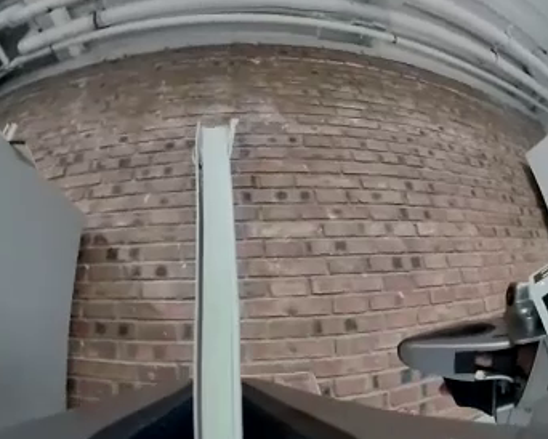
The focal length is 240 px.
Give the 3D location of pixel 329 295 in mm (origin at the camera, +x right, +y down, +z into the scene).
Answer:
(165, 215, 686)

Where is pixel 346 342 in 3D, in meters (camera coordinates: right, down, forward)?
(0.219, 0.337, 0.638)

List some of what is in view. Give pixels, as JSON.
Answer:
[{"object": "notebook", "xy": [217, 326]}]

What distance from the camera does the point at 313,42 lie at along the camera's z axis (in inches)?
50.24

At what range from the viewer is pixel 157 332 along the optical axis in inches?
21.61

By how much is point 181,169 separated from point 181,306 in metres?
0.460

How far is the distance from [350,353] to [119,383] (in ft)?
2.147

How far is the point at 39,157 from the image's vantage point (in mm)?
712

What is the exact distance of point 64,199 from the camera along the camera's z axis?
0.482 metres

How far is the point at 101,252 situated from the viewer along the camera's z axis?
1.998 ft

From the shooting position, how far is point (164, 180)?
750mm

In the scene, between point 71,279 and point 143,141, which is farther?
point 143,141

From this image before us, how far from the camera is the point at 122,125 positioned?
2.722 ft

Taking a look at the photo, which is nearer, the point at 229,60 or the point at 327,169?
the point at 327,169

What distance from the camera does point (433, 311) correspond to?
2.392ft

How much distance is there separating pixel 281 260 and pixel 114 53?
4.725ft

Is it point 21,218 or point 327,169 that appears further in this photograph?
point 327,169

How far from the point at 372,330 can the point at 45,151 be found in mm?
1391
